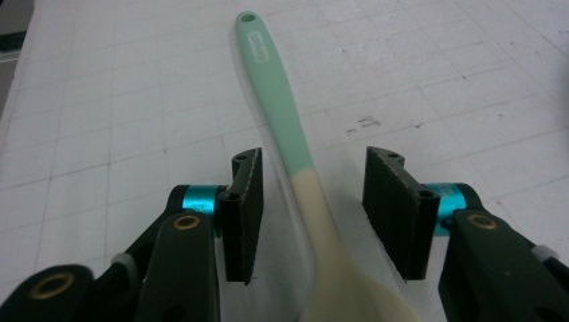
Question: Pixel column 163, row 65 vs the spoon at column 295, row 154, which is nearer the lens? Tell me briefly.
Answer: The spoon at column 295, row 154 is nearer.

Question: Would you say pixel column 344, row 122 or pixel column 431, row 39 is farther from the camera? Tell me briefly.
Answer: Looks like pixel column 431, row 39.

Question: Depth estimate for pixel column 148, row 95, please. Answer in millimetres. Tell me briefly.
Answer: Pixel column 148, row 95 sits about 143 mm away.

